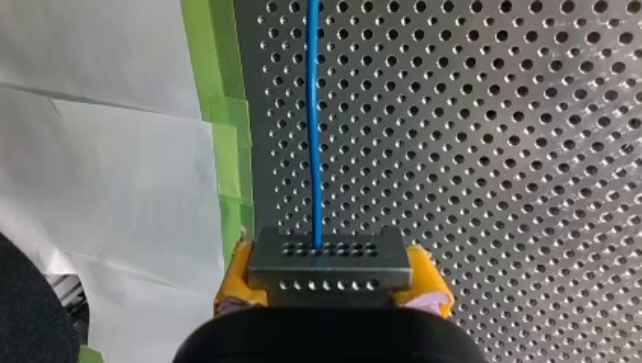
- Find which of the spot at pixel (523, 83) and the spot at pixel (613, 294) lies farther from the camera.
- The spot at pixel (613, 294)
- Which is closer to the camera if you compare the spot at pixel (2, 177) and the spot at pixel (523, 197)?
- The spot at pixel (523, 197)
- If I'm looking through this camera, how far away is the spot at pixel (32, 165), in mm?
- 571 mm
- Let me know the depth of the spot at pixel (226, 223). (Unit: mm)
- 503 mm
